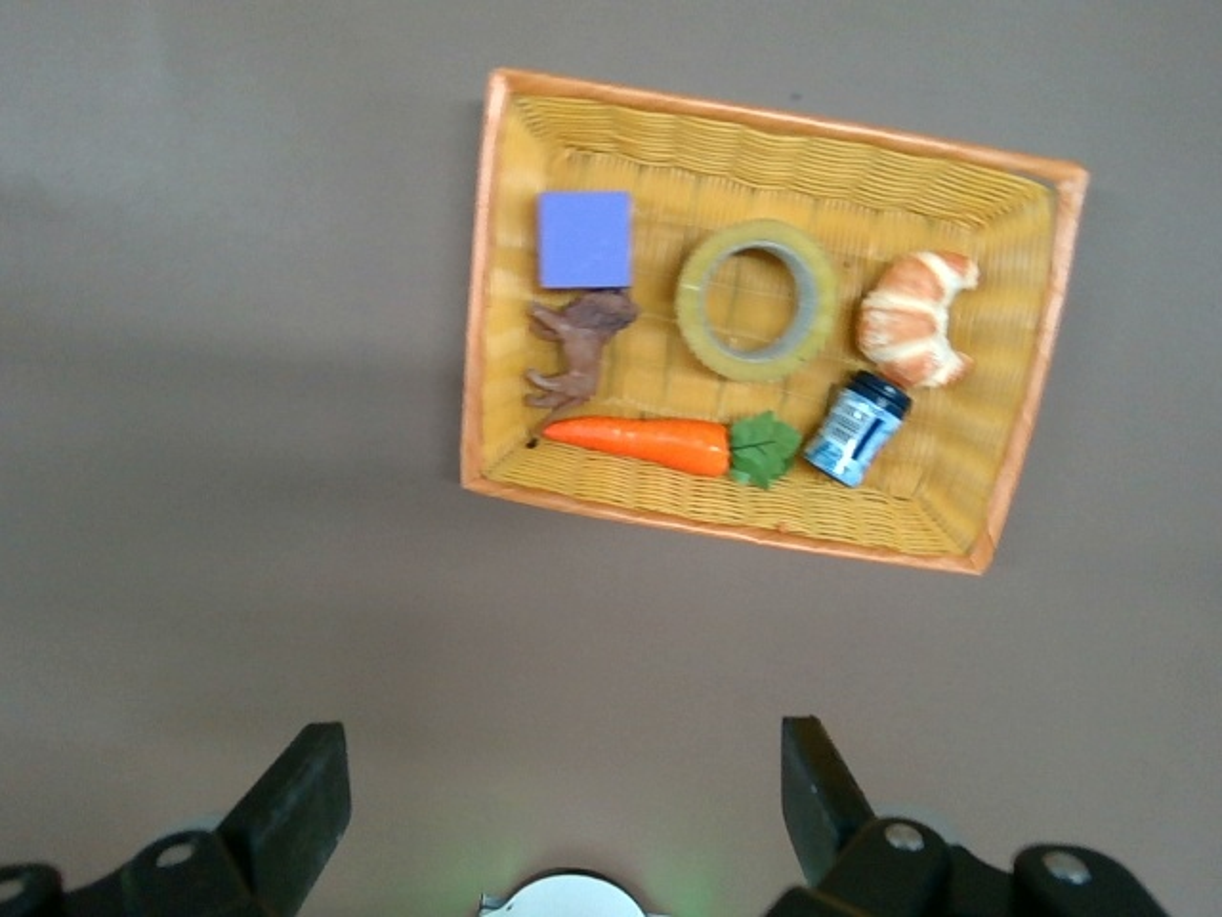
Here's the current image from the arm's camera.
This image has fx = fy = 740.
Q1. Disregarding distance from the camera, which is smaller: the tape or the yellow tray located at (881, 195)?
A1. The tape.

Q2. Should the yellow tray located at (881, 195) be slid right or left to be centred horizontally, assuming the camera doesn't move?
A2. Left.

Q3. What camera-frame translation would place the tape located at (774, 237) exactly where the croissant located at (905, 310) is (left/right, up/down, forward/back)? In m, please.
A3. Right by 0.095 m, down by 0.047 m, forward by 0.012 m.

